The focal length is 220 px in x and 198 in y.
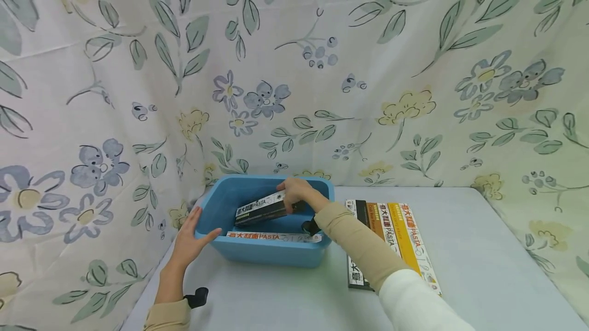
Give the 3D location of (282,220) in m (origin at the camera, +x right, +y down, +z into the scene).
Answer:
(-0.038, 0.188, 0.658)

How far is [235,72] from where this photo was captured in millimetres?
494

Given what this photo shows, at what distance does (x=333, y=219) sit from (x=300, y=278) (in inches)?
11.67

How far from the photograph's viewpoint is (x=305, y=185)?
0.458 meters

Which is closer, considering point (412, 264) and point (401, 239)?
point (412, 264)

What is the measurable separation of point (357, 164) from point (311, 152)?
6.33 inches

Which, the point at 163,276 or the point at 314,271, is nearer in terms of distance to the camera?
the point at 163,276

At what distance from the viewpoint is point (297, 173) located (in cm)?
77.3

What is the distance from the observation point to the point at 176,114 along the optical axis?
2.011ft

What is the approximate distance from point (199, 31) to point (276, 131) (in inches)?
11.74

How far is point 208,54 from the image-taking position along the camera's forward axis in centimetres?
48.2

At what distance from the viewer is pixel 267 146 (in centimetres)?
66.3

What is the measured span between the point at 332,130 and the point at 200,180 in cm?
50.5

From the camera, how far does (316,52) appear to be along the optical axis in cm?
46.9

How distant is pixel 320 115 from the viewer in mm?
580

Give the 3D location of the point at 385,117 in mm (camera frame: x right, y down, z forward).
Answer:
(239, -141, 571)

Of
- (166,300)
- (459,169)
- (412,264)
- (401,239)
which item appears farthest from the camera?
(459,169)

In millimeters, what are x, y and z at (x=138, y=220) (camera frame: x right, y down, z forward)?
(-365, 141, 501)

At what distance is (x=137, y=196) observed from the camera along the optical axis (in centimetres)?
49.2

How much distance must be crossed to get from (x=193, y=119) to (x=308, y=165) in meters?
0.378

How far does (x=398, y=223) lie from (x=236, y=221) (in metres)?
0.484

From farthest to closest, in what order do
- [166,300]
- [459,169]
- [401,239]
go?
[459,169] > [401,239] > [166,300]
